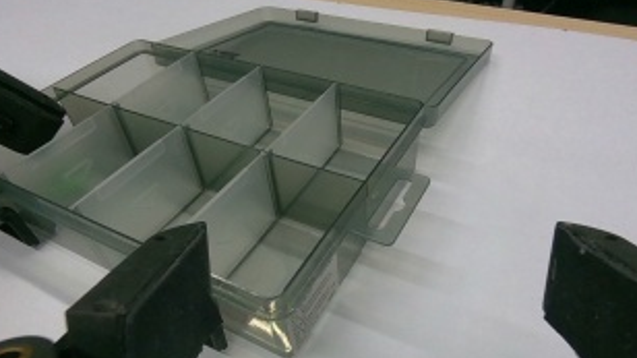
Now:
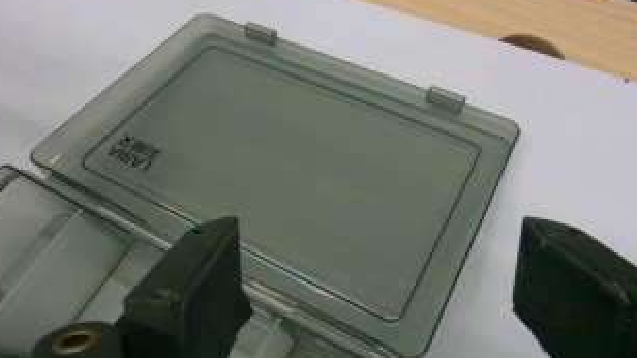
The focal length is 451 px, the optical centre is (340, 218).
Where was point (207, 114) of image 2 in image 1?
[270, 50]
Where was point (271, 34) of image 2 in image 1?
[315, 13]
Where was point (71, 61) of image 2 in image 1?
[168, 36]
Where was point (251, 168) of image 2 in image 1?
[302, 72]
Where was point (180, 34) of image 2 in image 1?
[249, 19]
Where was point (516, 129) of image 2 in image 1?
[489, 43]
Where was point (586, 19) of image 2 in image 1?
[535, 23]
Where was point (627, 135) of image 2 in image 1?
[569, 54]
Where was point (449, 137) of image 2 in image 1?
[443, 53]
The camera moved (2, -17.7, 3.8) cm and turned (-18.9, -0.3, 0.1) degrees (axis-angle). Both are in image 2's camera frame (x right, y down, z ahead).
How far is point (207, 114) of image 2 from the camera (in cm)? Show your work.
In image 1: (270, 50)
Lens distortion: small
Corrected for the turn = (270, 50) rotated by (18.9, 0.3, -0.1) degrees = (257, -151)
Parallax in y = -151 − 114 = -265 px
Pixels from centre = -151 − 218 = -369 px
Depth = (focal length × move down − pixels from centre × move ahead) / parallax = (451 × (-17.7) − (-369) × 3.8) / (-265) = (-7982.7 − (-1402.2)) / (-265) = -6580.5 / (-265) = 24.8 cm
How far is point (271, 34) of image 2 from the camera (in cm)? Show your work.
In image 1: (315, 13)
Lens distortion: small
Corrected for the turn = (315, 13) rotated by (18.9, 0.3, -0.1) degrees = (311, -207)
Parallax in y = -207 − 34 = -241 px
Pixels from centre = -207 − 218 = -425 px
Depth = (focal length × move down − pixels from centre × move ahead) / parallax = (451 × (-17.7) − (-425) × 3.8) / (-241) = (-7982.7 − (-1615)) / (-241) = -6367.7 / (-241) = 26.4 cm
